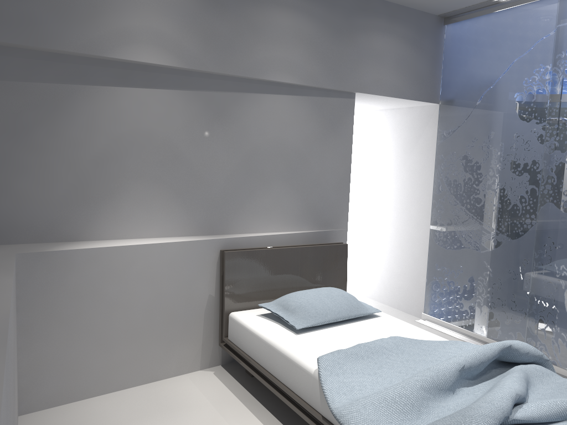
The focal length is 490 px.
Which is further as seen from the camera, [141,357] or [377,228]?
[377,228]

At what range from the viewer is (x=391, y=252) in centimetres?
498

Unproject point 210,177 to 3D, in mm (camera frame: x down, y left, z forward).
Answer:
(-242, 501, 3377)

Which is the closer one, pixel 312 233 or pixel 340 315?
pixel 340 315

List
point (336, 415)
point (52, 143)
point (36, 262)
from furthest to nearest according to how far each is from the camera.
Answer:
point (52, 143)
point (36, 262)
point (336, 415)

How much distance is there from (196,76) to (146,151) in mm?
599

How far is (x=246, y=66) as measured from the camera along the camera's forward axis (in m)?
3.35

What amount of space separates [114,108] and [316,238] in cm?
175

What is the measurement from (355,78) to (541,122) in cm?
140

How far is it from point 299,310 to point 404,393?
1.12 metres

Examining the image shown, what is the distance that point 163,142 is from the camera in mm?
3181

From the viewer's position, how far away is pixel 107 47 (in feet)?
9.38

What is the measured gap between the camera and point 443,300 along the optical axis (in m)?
4.39

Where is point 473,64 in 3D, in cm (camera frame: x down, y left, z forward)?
(-123, -157, 407)

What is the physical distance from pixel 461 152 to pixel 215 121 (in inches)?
84.8

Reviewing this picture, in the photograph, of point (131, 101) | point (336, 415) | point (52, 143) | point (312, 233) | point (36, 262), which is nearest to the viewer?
point (336, 415)

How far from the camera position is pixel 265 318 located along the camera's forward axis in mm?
3165

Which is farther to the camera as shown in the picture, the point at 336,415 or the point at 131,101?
the point at 131,101

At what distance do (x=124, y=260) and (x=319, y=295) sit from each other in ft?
4.06

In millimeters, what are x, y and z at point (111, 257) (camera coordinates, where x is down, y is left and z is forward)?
(265, 1009, 2881)

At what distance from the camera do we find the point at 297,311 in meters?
3.03

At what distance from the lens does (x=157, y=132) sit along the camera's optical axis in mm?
3155

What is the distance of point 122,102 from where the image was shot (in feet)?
9.92
